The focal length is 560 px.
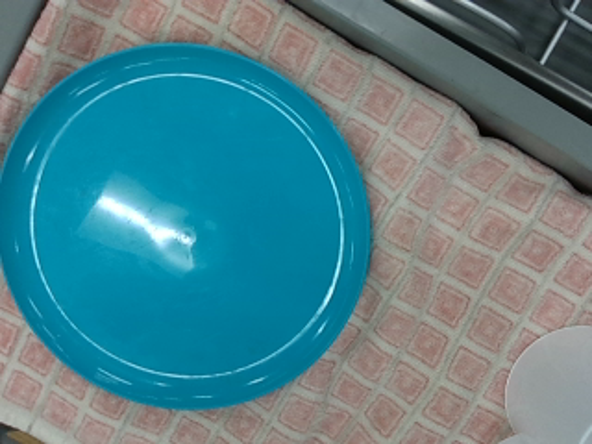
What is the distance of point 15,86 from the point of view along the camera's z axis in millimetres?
253

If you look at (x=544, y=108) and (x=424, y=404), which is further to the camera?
(x=424, y=404)

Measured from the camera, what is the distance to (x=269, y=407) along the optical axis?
293 millimetres

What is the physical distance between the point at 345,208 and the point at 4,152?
160mm

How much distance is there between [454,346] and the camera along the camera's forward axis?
0.917ft

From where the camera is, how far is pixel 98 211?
27.3 cm

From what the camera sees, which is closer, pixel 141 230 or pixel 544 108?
pixel 544 108

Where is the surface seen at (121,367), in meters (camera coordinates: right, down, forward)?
(-0.092, 0.073, 0.285)

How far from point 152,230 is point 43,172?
57mm

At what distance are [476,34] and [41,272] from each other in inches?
8.97

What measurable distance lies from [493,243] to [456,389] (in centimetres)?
7.4

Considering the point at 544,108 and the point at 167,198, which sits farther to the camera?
the point at 167,198

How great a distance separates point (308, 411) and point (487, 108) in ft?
0.566

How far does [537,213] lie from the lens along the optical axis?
0.266 meters

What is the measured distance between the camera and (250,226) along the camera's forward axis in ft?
0.893

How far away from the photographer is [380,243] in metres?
0.271

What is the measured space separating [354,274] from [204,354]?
0.086 m

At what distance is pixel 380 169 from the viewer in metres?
0.266

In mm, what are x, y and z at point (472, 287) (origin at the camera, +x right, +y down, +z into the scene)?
(82, 33, 279)

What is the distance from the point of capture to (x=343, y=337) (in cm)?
28.8

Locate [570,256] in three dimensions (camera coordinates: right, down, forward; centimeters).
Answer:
(12.5, 1.7, 26.8)
